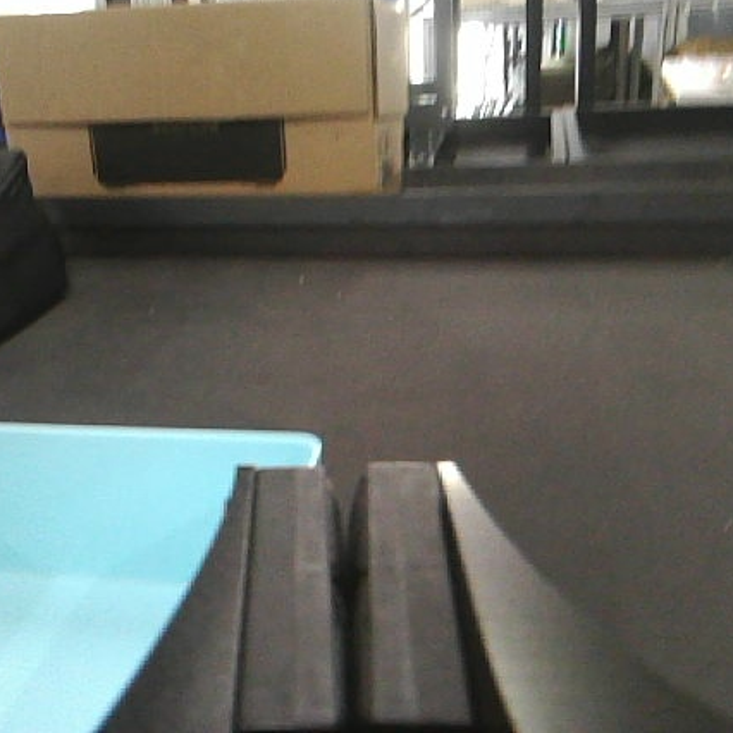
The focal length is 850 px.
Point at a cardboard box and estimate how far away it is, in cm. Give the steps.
Location: (195, 98)
Endpoints: (1, 106), (407, 90)
Apparent size = √((407 - 1)² + (106 - 90)²) = 406 px
Actual size ≈ 49.4 cm
Depth = focal length · actual size / apparent size = 850 · 49.4 / 406 = 103.4 cm
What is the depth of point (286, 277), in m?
0.949
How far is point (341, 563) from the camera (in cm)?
9.0
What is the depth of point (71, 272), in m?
1.035
